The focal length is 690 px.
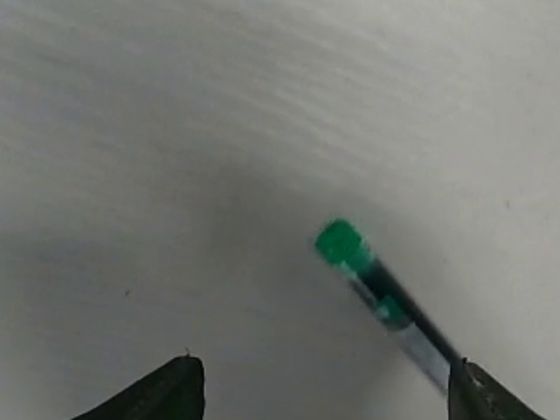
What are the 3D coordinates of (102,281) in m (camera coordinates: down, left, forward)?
(0.016, 0.040, 0.158)

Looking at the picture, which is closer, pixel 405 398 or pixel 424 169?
pixel 424 169

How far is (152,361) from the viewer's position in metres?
0.167

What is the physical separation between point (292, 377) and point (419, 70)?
8.1cm

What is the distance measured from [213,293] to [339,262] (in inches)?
1.21

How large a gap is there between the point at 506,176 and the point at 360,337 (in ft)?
0.172

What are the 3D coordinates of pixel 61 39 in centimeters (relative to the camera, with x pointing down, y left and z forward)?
(-3.2, 4.1, 13.8)

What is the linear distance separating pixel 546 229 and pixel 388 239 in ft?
0.128

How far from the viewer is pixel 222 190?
15.2 cm

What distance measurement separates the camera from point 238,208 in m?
0.153

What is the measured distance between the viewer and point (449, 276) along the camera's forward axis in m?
0.163

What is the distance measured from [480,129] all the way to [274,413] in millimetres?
88

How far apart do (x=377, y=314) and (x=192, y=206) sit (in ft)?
0.159

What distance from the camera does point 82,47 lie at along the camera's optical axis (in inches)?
5.47

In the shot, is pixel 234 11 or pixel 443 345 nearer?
pixel 234 11

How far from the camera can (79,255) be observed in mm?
155

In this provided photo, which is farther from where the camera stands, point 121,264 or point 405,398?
point 405,398

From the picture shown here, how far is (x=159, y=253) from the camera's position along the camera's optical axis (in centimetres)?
15.6

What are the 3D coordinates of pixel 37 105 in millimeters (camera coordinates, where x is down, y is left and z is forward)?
(-20, 47, 142)

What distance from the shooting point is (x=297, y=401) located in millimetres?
175

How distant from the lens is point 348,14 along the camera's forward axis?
13.9 cm
